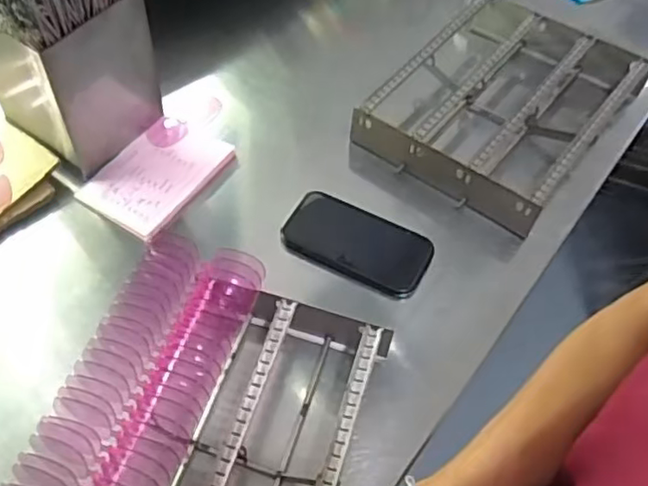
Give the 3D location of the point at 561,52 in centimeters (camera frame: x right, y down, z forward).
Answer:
(32.0, -26.1, 91.9)

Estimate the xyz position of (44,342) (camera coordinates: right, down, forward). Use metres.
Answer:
(-0.299, 0.106, 0.640)

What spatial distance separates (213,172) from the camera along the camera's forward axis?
31.04 inches

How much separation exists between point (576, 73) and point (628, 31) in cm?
122.4

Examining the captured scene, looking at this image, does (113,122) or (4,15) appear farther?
(113,122)

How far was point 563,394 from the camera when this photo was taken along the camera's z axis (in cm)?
44.2

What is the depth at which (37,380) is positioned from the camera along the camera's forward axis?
0.617 m

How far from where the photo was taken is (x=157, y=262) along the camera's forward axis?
57.7 cm

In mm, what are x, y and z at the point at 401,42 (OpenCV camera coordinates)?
(157, -419, 1361)

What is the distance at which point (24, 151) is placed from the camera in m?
0.759

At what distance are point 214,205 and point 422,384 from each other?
349 millimetres

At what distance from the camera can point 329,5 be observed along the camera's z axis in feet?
3.841

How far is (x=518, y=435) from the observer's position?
0.440m

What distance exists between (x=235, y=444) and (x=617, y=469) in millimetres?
302

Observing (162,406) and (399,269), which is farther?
(399,269)

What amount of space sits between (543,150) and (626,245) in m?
1.070

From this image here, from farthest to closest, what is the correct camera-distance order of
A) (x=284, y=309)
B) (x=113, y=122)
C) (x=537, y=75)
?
(x=537, y=75), (x=113, y=122), (x=284, y=309)

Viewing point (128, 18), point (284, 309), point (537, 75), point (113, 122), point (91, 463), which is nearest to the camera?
point (91, 463)

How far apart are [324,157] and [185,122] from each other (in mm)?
196

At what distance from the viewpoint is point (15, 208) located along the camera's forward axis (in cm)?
72.1

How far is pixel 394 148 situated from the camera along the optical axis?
79.5 cm

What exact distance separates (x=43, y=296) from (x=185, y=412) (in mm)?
205

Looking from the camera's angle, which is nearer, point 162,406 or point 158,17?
point 162,406
